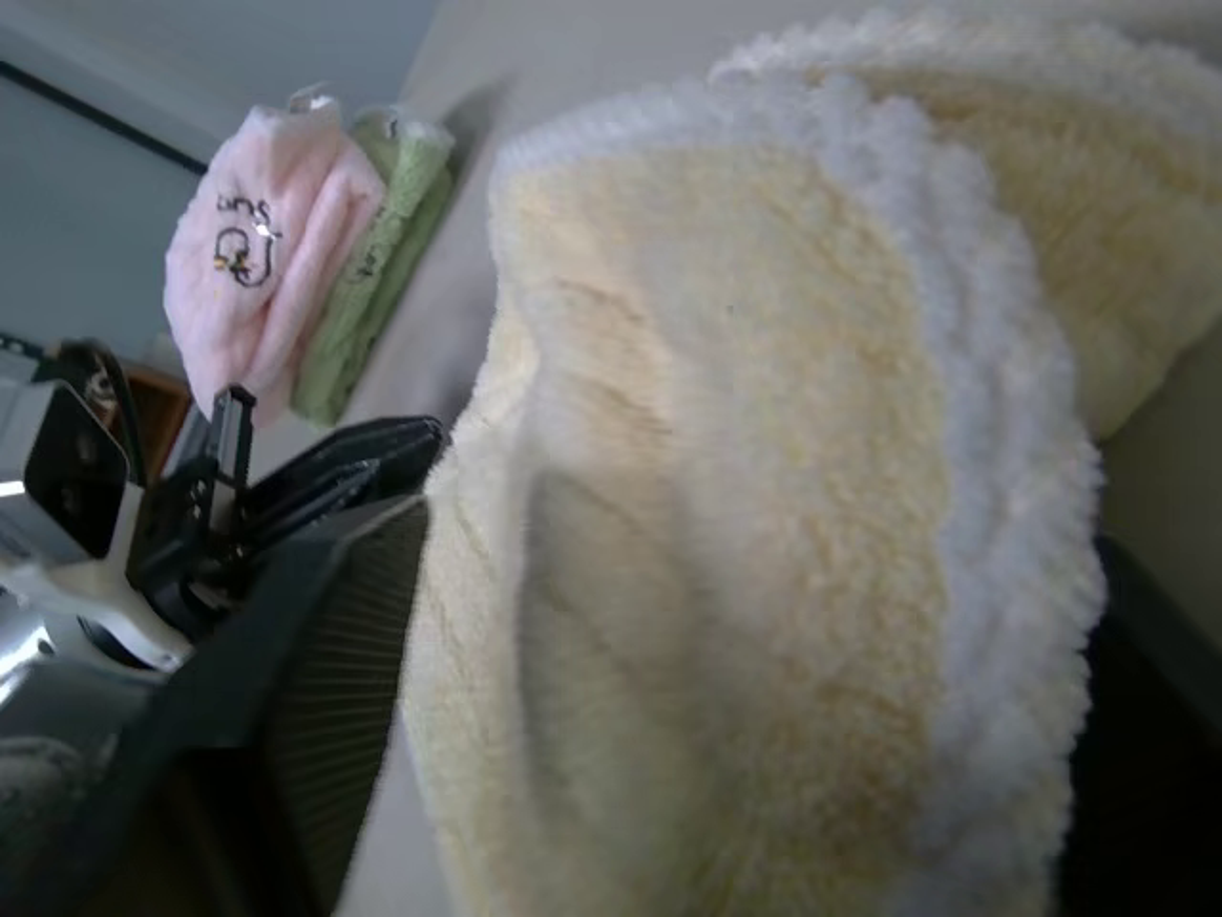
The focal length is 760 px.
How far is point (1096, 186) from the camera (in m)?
0.069
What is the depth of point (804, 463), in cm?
6.4
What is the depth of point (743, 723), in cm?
6.7
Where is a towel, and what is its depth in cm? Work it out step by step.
Position in the image: (409, 151)
Opposite edges: (346, 404), (411, 121)
Size in the image = sqrt((411 - 346)^2 + (404 - 121)^2) = 290 px
Physical size: about 15.3 cm
Depth = focal length * physical size / size in the image = 760 * 15.3 / 290 = 40.1 cm
